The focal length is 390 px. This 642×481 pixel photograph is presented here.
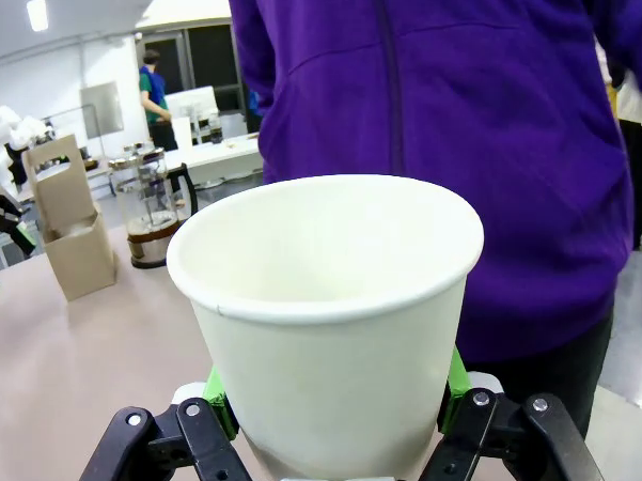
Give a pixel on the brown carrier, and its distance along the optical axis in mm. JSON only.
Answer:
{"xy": [69, 221], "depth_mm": 532}

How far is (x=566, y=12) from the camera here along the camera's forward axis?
0.627ft

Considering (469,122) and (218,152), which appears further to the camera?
(218,152)

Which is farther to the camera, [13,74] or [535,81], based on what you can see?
[13,74]

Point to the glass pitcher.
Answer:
(149,205)

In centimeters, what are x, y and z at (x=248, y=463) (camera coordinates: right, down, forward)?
(-4.8, 14.9, 22.8)

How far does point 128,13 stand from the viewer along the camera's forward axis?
4.436m

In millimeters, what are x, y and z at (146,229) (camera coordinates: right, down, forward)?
(-261, -17, 545)

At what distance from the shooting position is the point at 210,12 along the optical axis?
218.32 inches

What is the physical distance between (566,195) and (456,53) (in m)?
0.115

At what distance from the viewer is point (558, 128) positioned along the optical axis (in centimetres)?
21.4

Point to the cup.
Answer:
[325, 303]

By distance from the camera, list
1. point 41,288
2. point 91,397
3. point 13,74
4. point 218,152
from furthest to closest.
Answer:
point 13,74 → point 218,152 → point 41,288 → point 91,397

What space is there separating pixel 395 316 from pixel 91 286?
0.545 meters

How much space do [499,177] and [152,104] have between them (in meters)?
4.317

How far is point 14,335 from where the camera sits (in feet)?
1.297

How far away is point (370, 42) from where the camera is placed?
0.785ft

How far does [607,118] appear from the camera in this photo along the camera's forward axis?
8.38 inches

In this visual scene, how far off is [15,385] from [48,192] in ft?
1.009

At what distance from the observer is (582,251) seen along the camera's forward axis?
22.9 centimetres
